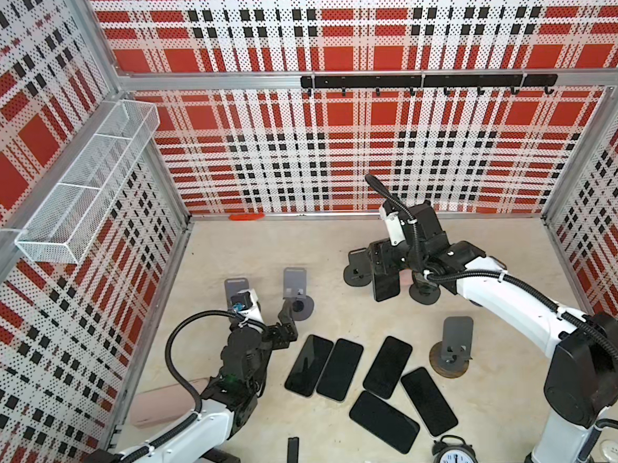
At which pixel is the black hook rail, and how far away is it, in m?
(342, 82), 0.904 m
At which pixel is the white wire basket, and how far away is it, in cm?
(61, 228), 69.5 cm
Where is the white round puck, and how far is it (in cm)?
(610, 449), 79.3 cm
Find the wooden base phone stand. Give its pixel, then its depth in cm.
(451, 357), 87.1 cm
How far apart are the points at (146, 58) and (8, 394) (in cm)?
73.1
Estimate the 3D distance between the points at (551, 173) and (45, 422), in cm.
135.8
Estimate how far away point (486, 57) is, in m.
0.891
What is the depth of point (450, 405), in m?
0.856
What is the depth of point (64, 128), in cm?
76.6
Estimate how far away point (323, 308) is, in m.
1.024
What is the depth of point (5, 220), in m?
0.633
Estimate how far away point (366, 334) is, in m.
0.975
